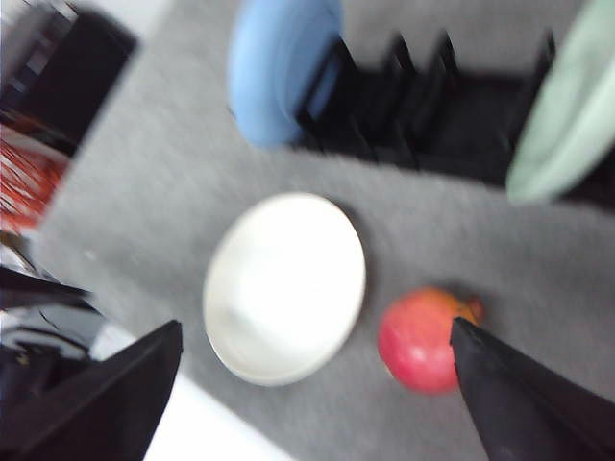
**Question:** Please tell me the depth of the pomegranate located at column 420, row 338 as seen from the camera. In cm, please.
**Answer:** Maybe 31.2 cm.

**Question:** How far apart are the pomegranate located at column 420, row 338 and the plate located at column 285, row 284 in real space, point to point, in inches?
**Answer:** About 7.7 in.

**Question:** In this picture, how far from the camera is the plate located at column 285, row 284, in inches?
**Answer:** About 18.7 in.

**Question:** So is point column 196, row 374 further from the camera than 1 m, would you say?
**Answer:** no

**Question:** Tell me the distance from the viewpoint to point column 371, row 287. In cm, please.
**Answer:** I'd estimate 42.4 cm.

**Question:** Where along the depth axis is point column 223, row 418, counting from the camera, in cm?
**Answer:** It's about 46.1 cm away.

